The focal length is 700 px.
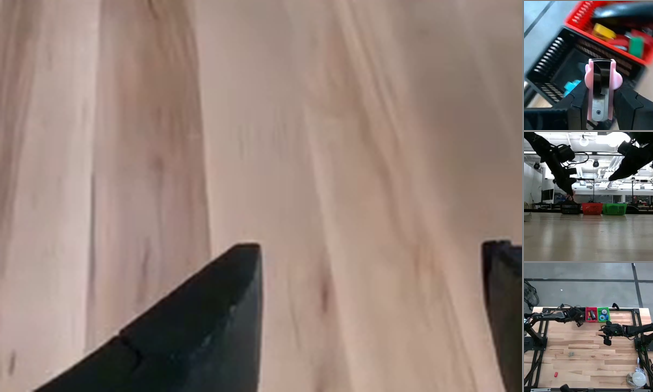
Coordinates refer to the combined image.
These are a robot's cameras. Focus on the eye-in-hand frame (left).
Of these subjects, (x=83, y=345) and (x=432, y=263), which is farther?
(x=432, y=263)

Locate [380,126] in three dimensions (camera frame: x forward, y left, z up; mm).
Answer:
(306, -53, 31)

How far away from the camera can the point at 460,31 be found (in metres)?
0.34

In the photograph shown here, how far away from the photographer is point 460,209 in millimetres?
285

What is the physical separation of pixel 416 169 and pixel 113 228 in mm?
125

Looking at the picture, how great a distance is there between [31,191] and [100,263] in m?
0.04

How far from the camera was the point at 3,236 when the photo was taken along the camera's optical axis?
0.26 m

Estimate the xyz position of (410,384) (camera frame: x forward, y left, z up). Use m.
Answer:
(0.244, -0.052, -0.065)

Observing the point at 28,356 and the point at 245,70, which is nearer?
the point at 28,356

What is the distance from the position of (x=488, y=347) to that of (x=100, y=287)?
0.14 metres

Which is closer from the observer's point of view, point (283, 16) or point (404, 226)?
point (404, 226)

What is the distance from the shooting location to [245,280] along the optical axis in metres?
0.09

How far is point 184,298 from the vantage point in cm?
8.8

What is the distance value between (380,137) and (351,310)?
0.273ft

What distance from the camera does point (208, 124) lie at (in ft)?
0.98

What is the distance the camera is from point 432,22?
346 millimetres

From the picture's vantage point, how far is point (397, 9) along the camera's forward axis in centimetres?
34.9

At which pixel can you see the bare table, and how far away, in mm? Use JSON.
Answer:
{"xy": [46, 85], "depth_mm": 303}
